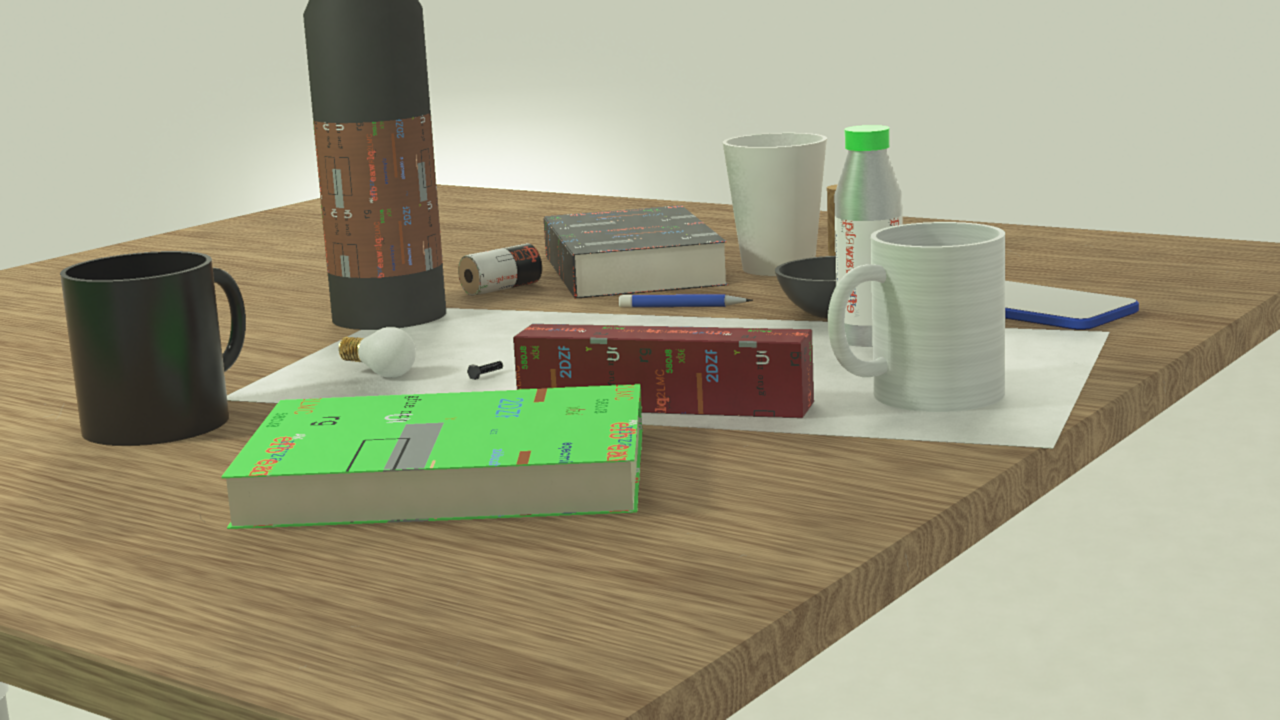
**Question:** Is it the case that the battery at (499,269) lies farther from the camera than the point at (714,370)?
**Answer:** yes

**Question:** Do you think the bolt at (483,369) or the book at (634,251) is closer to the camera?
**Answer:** bolt

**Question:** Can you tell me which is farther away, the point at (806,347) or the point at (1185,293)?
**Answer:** point at (1185,293)

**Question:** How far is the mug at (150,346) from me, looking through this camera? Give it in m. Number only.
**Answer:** 1.09

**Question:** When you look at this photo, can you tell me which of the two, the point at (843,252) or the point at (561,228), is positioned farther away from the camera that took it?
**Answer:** point at (561,228)

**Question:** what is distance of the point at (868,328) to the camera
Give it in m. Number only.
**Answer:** 1.25

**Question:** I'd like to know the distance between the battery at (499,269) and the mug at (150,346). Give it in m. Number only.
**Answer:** 0.42

